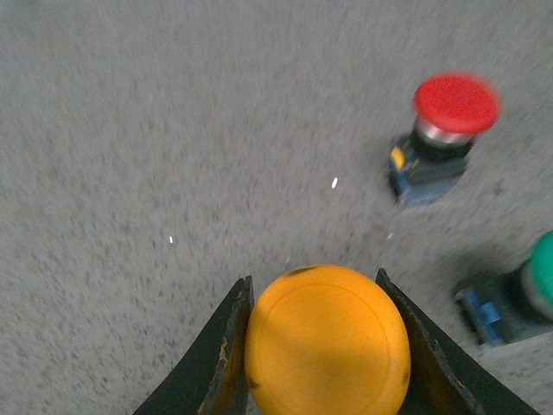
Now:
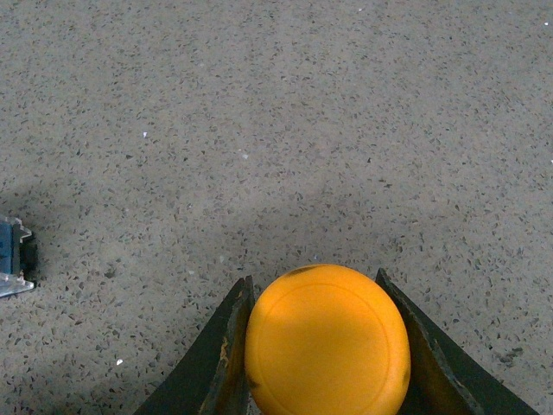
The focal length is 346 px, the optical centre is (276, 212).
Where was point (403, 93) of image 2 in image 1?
out of view
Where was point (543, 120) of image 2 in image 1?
out of view
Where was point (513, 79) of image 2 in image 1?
out of view
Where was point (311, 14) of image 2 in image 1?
out of view
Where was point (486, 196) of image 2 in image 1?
out of view
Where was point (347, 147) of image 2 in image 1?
out of view
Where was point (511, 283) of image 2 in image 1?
out of view
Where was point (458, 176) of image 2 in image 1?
out of view
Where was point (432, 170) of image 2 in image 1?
out of view
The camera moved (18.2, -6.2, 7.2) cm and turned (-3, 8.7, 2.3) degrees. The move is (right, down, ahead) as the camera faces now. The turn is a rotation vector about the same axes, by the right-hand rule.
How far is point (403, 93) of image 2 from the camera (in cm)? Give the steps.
In image 1: out of view, so can't triangulate
Estimated depth ≈ 21.7 cm
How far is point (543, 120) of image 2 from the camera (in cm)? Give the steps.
In image 1: out of view, so can't triangulate
Estimated depth ≈ 21.2 cm
